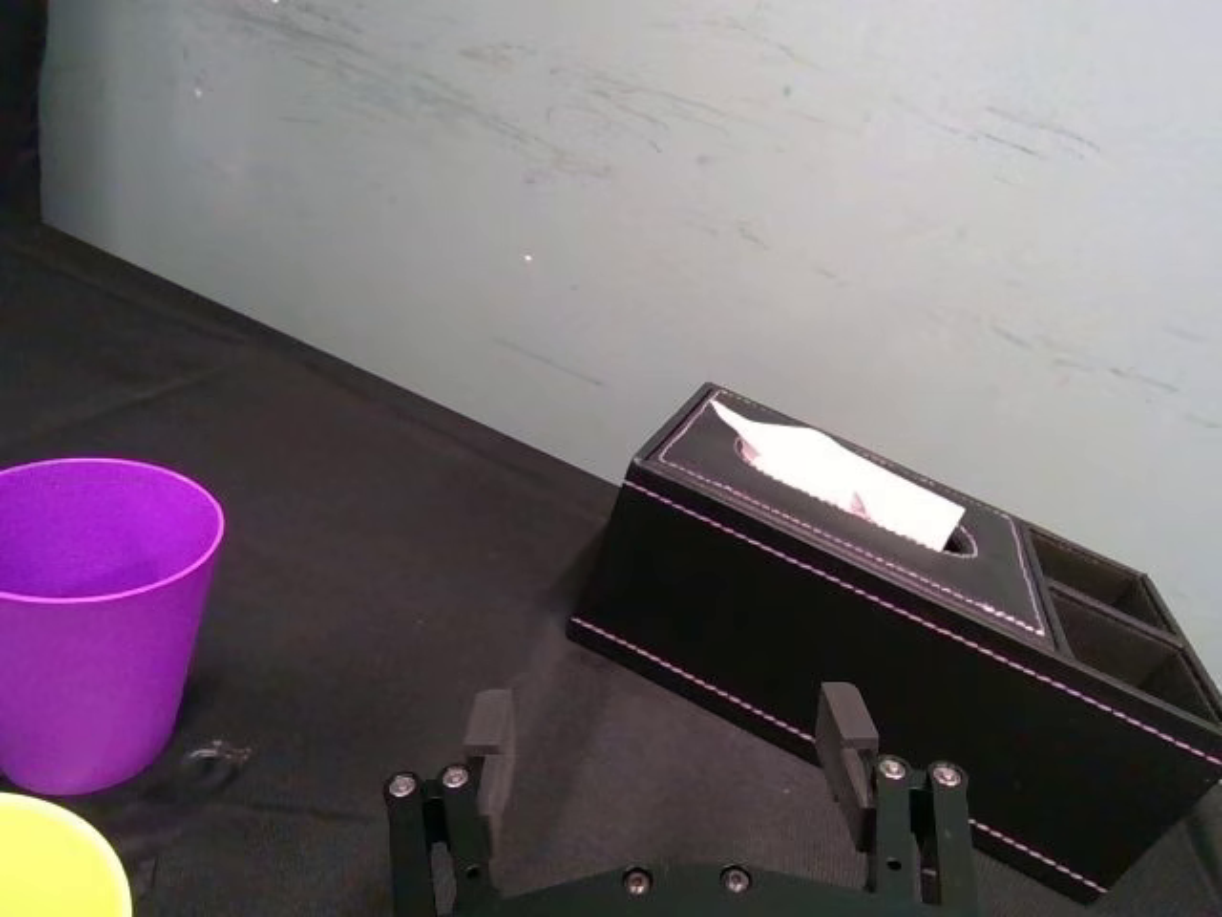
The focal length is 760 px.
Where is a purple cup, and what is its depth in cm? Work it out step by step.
Pixel: (107, 539)
Edge pixels: (111, 459), (111, 784)
Apparent size = 784 - 459 = 325 px
Real size ≈ 9.5 cm
Depth = focal length × real size / apparent size = 760 × 9.5 / 325 = 22.2 cm
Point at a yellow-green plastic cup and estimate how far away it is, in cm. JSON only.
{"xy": [62, 870], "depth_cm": 13.1}
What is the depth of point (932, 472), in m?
0.668
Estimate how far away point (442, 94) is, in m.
0.687
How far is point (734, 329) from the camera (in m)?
0.675
